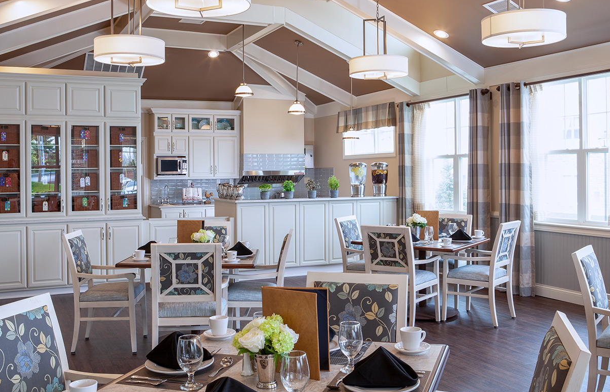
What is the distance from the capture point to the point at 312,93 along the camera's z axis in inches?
365

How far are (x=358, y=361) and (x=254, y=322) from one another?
45cm

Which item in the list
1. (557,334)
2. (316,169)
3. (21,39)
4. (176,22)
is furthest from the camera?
(316,169)

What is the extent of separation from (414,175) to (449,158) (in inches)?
24.4

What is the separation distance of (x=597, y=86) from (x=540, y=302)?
7.57 feet

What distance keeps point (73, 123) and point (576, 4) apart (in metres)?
5.45

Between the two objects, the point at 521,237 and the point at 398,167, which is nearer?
the point at 521,237

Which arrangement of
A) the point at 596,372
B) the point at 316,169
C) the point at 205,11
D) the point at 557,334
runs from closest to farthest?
the point at 557,334 → the point at 205,11 → the point at 596,372 → the point at 316,169

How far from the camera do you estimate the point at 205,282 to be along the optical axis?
139 inches

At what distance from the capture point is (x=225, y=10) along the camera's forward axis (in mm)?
2289

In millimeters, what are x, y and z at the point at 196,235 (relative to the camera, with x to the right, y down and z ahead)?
(-828, 297, 3981)

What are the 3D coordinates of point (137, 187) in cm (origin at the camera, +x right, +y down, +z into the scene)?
(-208, -11, 650)

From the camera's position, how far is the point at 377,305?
231 centimetres

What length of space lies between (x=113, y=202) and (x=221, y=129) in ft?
11.0

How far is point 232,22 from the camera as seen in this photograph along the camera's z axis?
6328 millimetres

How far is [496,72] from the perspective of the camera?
20.2ft

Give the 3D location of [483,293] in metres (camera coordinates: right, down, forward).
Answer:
(2.06, 1.12, 6.06)

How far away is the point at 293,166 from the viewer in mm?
9391

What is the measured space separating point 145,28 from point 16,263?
3.69m

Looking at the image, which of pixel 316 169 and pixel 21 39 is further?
pixel 316 169

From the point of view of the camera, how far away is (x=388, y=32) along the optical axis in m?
5.98

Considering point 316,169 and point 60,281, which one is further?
point 316,169

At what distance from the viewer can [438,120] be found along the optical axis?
23.6 ft
